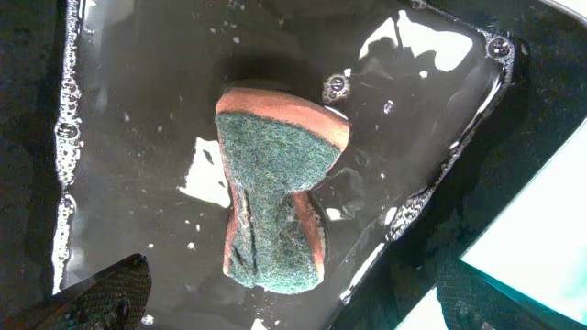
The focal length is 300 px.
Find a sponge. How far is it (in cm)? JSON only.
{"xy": [274, 202], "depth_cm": 12.6}
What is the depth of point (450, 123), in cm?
12.7
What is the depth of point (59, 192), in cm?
15.4
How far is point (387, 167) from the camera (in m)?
0.14
